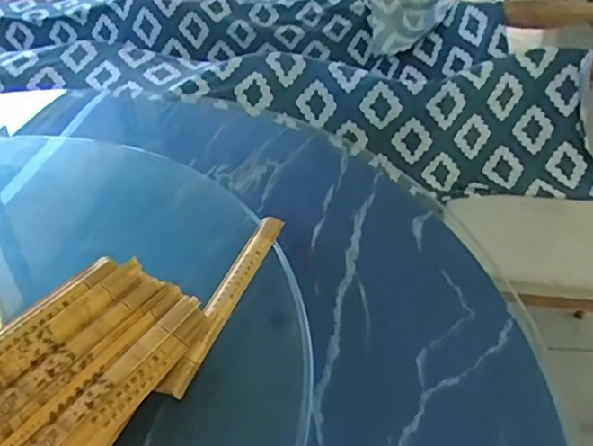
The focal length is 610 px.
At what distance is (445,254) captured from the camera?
0.72 metres

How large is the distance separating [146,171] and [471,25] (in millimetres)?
1138

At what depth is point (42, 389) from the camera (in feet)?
1.61

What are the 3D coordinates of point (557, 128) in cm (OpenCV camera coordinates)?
(58.2, -21.1, 135.1)

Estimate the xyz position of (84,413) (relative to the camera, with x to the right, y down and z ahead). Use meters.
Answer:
(-0.167, 0.149, 0.475)

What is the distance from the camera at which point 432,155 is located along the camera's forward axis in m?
1.35

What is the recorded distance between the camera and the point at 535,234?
130.2cm

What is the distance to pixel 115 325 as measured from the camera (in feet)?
1.79

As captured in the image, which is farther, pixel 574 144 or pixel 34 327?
pixel 574 144

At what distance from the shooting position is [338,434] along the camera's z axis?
1.749 ft

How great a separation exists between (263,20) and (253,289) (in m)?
1.29

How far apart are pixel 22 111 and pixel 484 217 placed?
1044mm

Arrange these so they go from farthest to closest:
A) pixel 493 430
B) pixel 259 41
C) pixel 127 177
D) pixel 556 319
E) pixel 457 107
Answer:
1. pixel 259 41
2. pixel 556 319
3. pixel 457 107
4. pixel 127 177
5. pixel 493 430

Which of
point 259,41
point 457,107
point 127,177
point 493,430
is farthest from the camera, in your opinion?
point 259,41

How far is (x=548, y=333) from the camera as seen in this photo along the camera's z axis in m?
1.53

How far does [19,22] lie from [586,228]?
1.63m

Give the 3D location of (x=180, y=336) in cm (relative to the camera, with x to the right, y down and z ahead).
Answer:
(-10.6, 10.4, 55.3)

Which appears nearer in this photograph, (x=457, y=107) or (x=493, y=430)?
(x=493, y=430)

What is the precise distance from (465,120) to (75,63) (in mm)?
893

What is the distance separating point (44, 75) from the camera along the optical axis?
137.9 centimetres

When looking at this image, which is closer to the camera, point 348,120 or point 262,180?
point 262,180

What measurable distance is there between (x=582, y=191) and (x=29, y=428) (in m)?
1.20

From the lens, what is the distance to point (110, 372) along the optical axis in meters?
0.49
